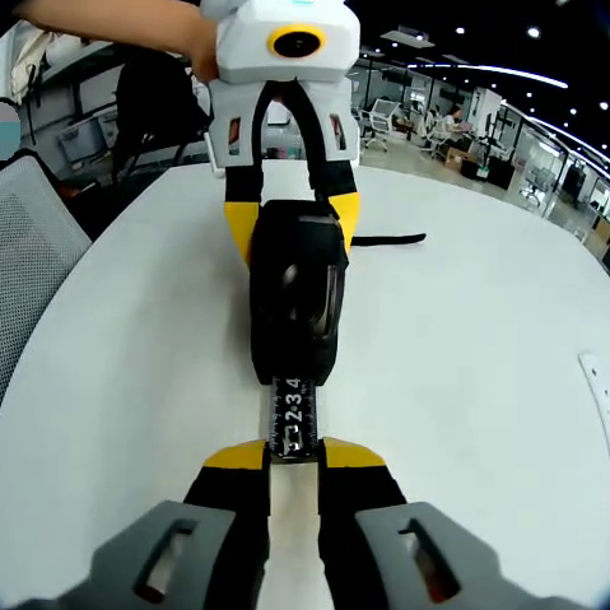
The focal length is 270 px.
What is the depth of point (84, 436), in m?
0.12
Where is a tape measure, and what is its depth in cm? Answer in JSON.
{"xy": [294, 428], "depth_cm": 12.0}
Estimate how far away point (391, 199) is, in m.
0.35
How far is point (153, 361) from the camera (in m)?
0.16
